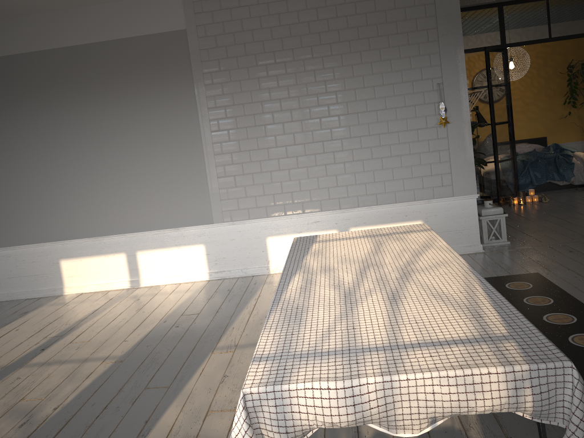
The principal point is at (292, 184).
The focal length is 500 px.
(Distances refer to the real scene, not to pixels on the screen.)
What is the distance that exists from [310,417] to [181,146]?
4.33 m

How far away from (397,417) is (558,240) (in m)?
4.66

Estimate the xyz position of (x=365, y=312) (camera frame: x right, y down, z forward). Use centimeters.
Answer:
(25, 43, 169)

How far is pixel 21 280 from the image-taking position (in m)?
5.58

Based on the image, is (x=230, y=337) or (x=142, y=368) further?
(x=230, y=337)

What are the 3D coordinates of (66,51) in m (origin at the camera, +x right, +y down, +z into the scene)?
(-2.36, -1.40, 5.28)

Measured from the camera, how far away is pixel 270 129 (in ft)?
17.0

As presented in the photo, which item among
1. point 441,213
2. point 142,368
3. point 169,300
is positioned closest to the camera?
point 142,368

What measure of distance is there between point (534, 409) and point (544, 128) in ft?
33.5

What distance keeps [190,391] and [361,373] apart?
1.99 metres

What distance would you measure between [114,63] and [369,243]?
148 inches

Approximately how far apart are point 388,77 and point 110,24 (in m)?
2.90

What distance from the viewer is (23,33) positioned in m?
5.30

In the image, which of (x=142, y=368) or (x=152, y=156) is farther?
(x=152, y=156)

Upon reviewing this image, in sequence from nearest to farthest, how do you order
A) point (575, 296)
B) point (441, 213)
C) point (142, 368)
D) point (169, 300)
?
point (142, 368) → point (575, 296) → point (169, 300) → point (441, 213)

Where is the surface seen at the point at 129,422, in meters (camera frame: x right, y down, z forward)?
(-0.87, 1.27, 2.69)

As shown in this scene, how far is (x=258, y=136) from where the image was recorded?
519cm

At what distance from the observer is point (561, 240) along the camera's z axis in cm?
517

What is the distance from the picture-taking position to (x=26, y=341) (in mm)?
4169

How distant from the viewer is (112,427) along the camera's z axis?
2.67 meters

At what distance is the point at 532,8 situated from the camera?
750cm

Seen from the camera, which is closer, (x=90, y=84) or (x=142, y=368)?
(x=142, y=368)

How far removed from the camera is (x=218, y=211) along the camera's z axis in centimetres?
530
